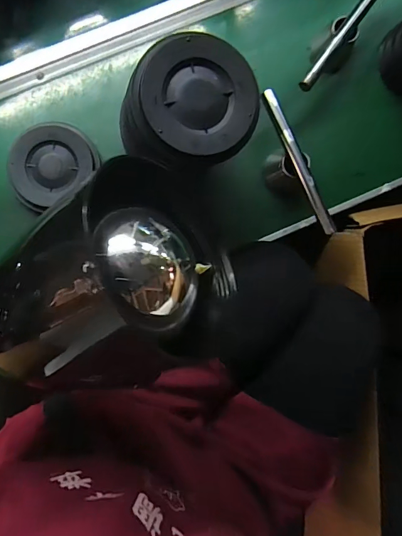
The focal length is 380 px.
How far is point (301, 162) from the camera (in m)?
0.489
